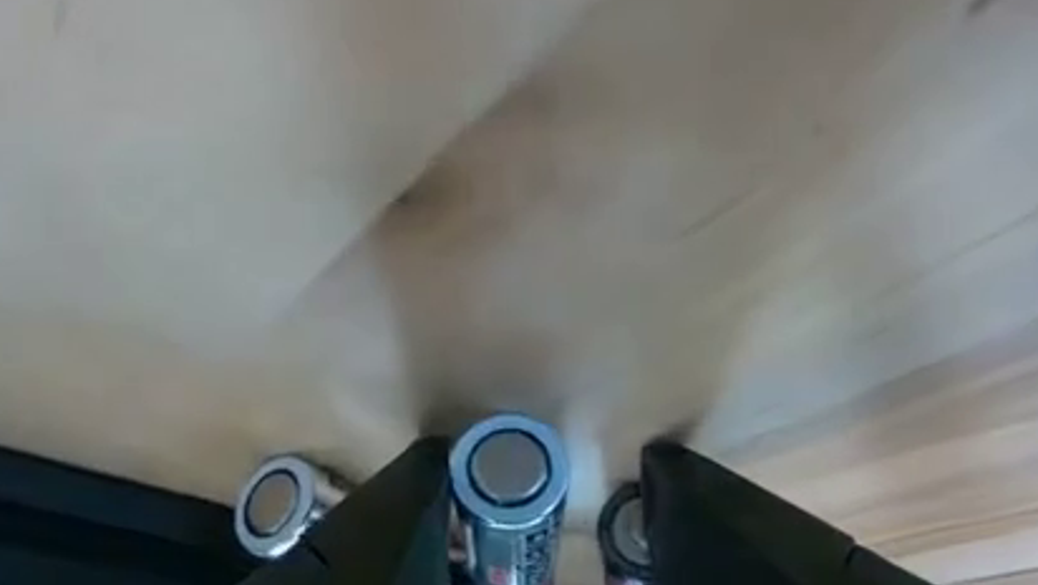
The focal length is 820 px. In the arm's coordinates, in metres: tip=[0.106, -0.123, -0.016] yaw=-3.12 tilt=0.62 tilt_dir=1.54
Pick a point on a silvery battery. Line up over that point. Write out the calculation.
Silvery battery: pixel (510, 498)
Spot straight below the gripper: (548, 472)
Error right in the image ≈ -0.006 m
Error up in the image ≈ 0.009 m (measured in the arm's xy plane; from this camera angle, the point appears below the landing spot)
Image right, in the arm's axes = (cos(yaw), sin(yaw)) = (cos(-3.12), sin(-3.12)) = (-1.000, -0.022)
Image up, in the arm's axes = (-sin(yaw), cos(yaw)) = (0.022, -1.000)
Move = error right × image right + error up × image up = -0.006 × (-1.000, -0.022) + 0.009 × (0.022, -1.000) = (0.006, -0.009) m
Target = tip + move = (0.106, -0.123) + (0.006, -0.009) = (0.112, -0.132) m
Length of the move = √(0.006² + (-0.009)²) = 0.011 m
Already lined up (within 0.02 m)? 0.011 < 0.02, so yes
